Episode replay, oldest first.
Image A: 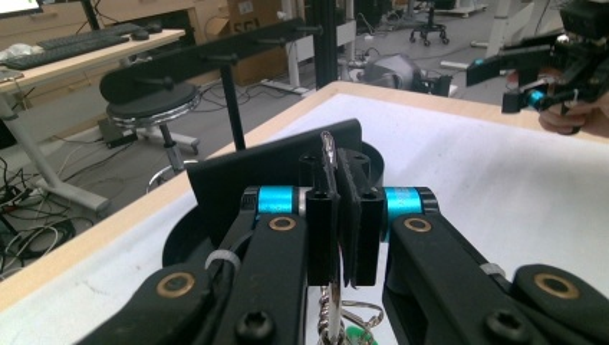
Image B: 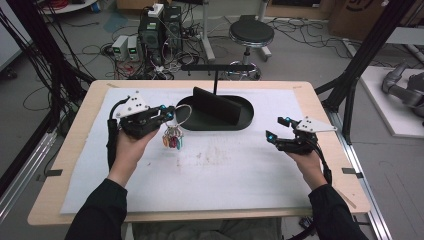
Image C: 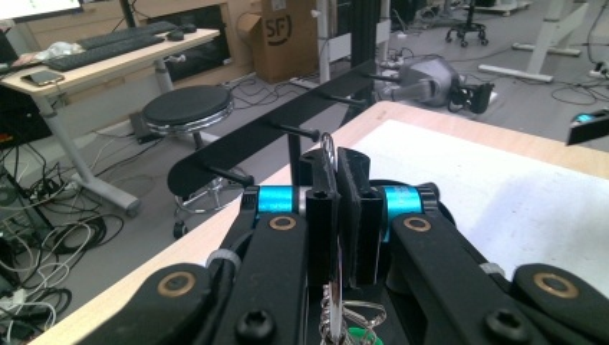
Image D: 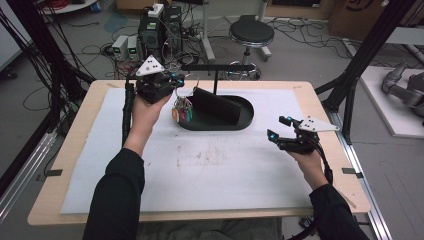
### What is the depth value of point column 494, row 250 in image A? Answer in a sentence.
The camera is 30.3 centimeters from point column 494, row 250 in image A.

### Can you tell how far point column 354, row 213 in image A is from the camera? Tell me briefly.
Looks like 7.9 centimeters.

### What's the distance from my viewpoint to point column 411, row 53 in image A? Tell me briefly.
295.3 centimeters.

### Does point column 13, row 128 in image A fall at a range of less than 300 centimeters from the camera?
yep

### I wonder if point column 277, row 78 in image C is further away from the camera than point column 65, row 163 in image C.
yep

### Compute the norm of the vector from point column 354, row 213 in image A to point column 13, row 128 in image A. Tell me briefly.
Roughly 174.9 centimeters in a straight line.

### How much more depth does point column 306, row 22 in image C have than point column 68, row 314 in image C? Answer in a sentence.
It's 142.8 centimeters deeper.

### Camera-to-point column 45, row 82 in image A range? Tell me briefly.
104.8 centimeters from the camera.

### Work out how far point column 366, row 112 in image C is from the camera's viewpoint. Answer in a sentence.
It's 68.5 centimeters away.

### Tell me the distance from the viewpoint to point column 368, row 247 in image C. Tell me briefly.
Depth: 8.2 centimeters.

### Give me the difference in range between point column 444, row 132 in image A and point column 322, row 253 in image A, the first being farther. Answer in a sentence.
Point column 444, row 132 in image A is farther by 41.3 centimeters.

